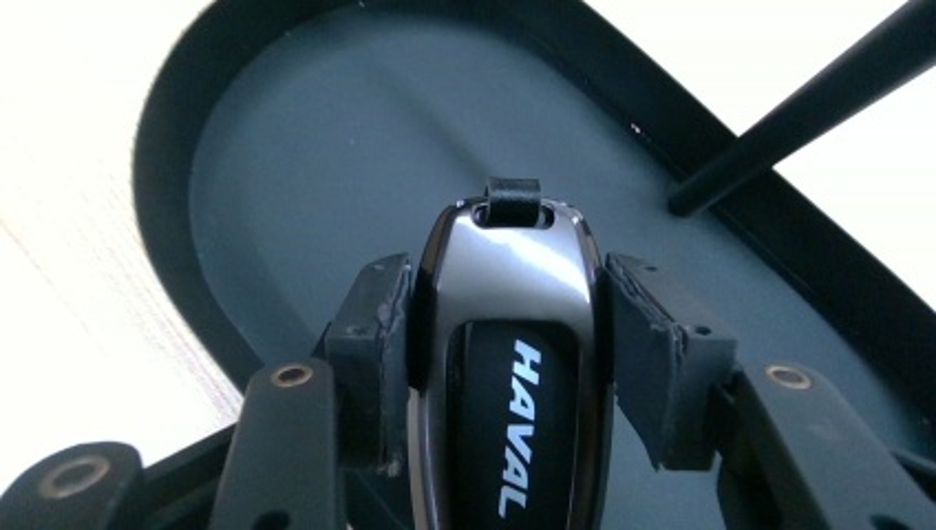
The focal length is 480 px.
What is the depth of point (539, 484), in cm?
8.6
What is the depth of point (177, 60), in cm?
14.9
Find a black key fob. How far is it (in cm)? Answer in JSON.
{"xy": [508, 345], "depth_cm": 8.8}
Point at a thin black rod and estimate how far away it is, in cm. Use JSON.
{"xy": [892, 56], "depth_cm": 8.6}
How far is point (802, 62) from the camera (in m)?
0.186
